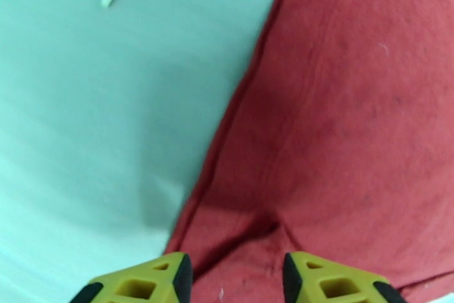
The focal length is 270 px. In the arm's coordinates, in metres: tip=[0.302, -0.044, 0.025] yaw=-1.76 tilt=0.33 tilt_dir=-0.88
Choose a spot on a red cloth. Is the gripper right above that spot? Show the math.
Red cloth: at (340, 159)
Spot straight below the gripper: (221, 240)
Gap right in the image: about 0.055 m
Gap up in the image: about 0.034 m
Image right, in the arm's axes = (cos(yaw), sin(yaw)) = (cos(-1.76), sin(-1.76)) = (-0.188, -0.982)
Image up, in the arm's axes = (-sin(yaw), cos(yaw)) = (0.982, -0.188)
Move = gap right * image right + gap up * image up = 0.055 * (-0.188, -0.982) + 0.034 * (0.982, -0.188) = (0.023, -0.060) m
New position = tip + move = (0.302, -0.044) + (0.023, -0.060) = (0.325, -0.104) m
Distance to move = sqrt(0.023^2 + (-0.060)^2) = 0.064 m
Lined up (within 0.02 m)? 0.064 >= 0.02, so no
